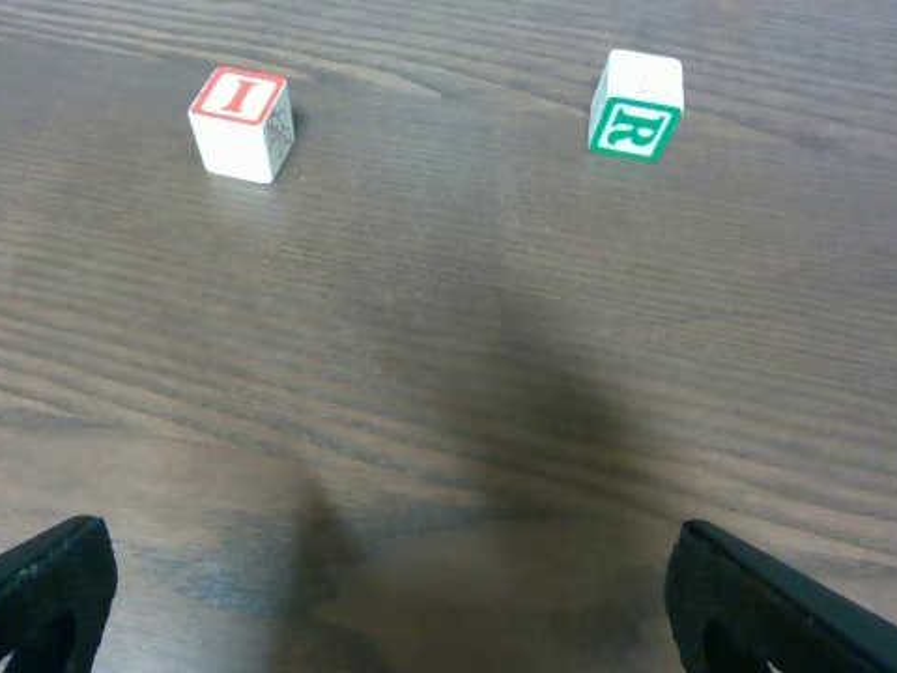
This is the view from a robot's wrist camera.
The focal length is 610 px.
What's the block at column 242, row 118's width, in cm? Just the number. 4
